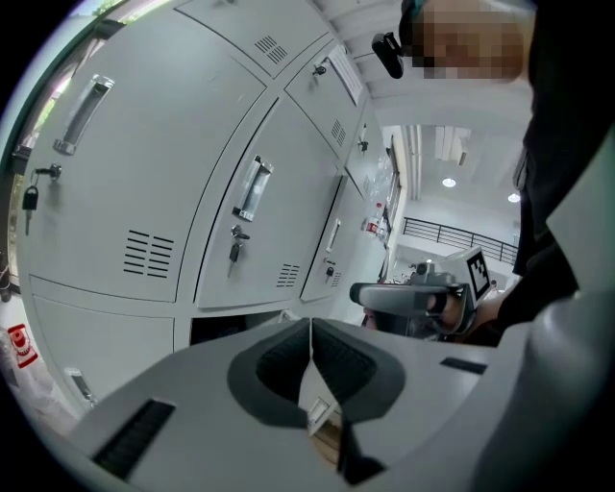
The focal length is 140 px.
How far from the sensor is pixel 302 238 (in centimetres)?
37.6

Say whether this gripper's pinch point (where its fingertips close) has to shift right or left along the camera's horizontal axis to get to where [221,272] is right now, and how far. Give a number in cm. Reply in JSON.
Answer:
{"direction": "left", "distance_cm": 15.8}

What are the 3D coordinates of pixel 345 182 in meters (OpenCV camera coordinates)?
(0.126, -0.217, 0.457)

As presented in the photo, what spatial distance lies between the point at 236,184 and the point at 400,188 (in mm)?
6614

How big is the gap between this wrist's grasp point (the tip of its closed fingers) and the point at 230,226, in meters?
0.198

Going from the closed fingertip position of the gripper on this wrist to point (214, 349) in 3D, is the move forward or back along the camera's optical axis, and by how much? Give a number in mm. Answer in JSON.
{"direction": "back", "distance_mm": 52}

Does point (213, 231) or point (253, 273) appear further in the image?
point (253, 273)

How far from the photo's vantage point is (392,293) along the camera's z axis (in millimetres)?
136

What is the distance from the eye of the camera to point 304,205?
1.146ft

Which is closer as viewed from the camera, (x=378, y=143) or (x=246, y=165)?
(x=246, y=165)

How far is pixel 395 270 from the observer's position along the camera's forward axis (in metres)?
5.211

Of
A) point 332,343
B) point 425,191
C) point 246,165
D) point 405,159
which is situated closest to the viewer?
point 332,343

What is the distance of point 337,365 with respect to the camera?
0.239ft

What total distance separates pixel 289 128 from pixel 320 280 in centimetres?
44.2

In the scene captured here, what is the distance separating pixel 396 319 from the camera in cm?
14.8

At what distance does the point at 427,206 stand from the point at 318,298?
673.3 cm

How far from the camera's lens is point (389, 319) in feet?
0.492

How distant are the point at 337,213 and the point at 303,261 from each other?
19.4 cm

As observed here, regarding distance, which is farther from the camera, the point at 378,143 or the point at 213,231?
the point at 378,143

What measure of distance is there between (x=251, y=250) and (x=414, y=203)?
695.4cm

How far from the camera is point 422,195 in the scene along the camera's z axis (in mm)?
4971

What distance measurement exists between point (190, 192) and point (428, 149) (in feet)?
20.406

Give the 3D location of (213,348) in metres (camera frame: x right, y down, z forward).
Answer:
(-0.049, 0.053, 0.058)

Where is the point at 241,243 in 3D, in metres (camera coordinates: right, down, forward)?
(-0.119, -0.005, 0.247)

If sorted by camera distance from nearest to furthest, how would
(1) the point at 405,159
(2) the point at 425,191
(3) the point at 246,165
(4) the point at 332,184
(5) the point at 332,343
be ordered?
(5) the point at 332,343
(3) the point at 246,165
(4) the point at 332,184
(1) the point at 405,159
(2) the point at 425,191

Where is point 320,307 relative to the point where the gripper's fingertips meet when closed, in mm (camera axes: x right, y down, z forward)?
(44, 204, 465)

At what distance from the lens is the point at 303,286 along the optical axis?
439 millimetres
